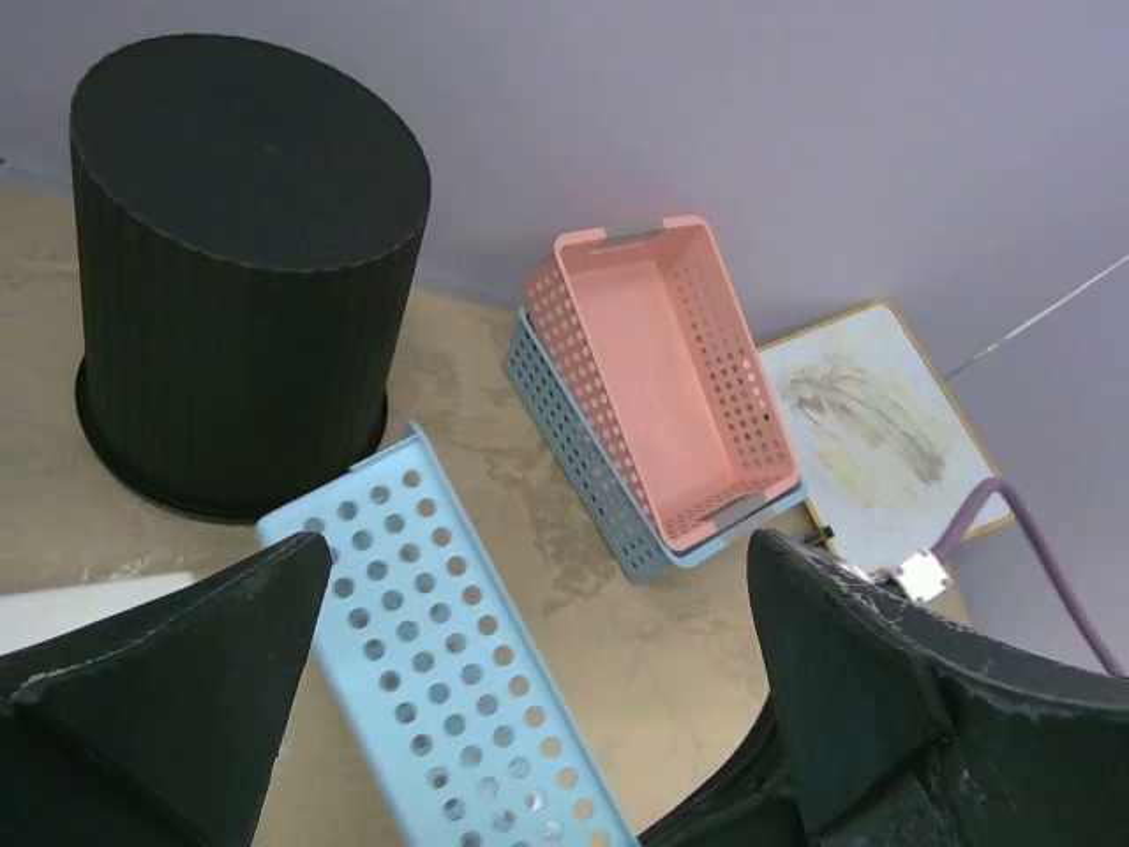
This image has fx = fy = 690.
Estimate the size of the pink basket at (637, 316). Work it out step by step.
Real size ≈ 29.9 cm
Opposite edges: (603, 230), (723, 530)
Apparent size = sqrt((723 - 603)^2 + (530 - 230)^2) = 323 px
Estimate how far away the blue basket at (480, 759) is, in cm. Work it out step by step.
Real size ≈ 8.0 cm
Opposite edges: (351, 726), (528, 633)
Apparent size = sqrt((528 - 351)^2 + (726 - 633)^2) = 200 px
Distance from the camera = focal length * real size / apparent size = 690 * 8.0 / 200 = 27.6 cm
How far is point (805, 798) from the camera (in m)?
0.111
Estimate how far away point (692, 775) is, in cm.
59.1
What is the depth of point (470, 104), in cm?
59.1
